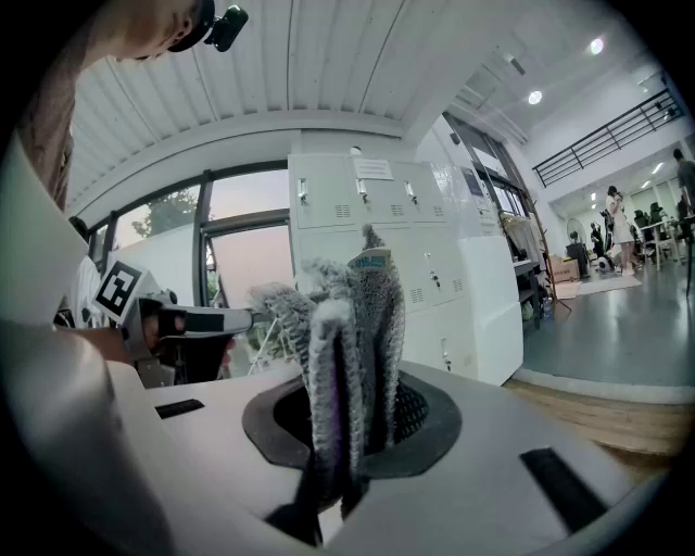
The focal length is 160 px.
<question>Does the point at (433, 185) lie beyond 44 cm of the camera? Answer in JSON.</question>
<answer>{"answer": true}</answer>
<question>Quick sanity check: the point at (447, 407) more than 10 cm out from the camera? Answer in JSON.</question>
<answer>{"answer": false}</answer>
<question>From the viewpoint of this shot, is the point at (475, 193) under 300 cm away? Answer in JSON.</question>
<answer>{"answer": true}</answer>
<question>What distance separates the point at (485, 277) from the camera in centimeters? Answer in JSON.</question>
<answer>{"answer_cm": 82.8}</answer>
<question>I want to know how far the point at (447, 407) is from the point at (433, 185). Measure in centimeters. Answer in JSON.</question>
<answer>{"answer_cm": 114.7}</answer>
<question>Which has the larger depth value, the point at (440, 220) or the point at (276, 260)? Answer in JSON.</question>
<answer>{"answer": "point at (276, 260)"}</answer>
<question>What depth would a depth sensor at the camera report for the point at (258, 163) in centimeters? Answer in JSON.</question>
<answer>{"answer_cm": 139.9}</answer>
